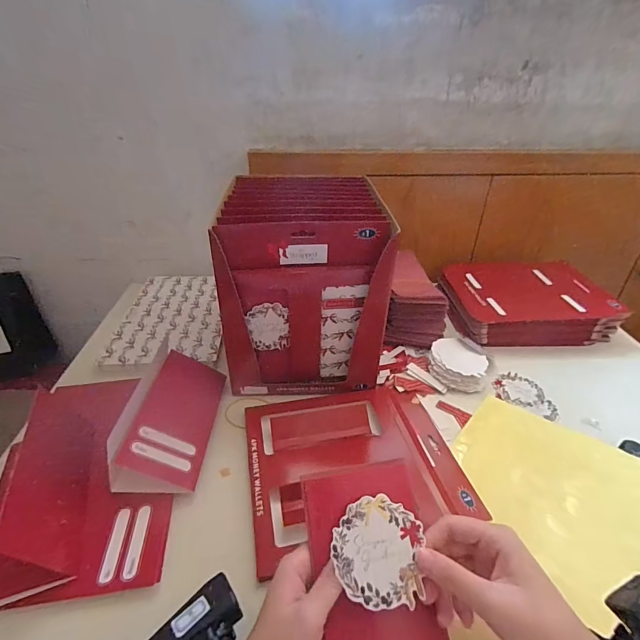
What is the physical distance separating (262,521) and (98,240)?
656 mm

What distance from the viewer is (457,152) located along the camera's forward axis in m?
0.691

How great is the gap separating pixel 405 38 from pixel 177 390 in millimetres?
646

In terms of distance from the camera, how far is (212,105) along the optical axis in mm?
637

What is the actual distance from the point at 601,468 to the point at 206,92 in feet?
2.595

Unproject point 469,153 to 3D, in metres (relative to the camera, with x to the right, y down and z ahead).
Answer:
(0.284, -0.317, 0.693)

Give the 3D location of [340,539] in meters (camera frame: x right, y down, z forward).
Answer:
(0.015, 0.162, 0.270)

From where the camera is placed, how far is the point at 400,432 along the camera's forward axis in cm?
45.1

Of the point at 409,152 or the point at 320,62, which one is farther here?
the point at 409,152

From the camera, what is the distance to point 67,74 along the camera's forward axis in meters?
0.566

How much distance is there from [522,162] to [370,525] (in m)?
0.740

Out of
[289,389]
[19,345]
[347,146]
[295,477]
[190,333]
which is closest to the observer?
[295,477]

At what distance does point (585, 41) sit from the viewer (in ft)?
1.968

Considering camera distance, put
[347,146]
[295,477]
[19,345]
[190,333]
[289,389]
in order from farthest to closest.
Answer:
[19,345]
[347,146]
[190,333]
[289,389]
[295,477]

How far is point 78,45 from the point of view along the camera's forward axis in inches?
21.69

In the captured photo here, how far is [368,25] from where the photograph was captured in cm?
58.0

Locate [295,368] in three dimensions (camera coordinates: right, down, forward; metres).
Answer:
(-0.032, 0.065, 0.491)

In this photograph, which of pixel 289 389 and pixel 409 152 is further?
pixel 409 152

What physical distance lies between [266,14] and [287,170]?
8.83 inches

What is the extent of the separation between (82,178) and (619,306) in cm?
97.3

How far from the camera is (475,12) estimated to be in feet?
1.859

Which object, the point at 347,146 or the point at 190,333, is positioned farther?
the point at 347,146

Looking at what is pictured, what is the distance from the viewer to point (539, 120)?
2.225 ft
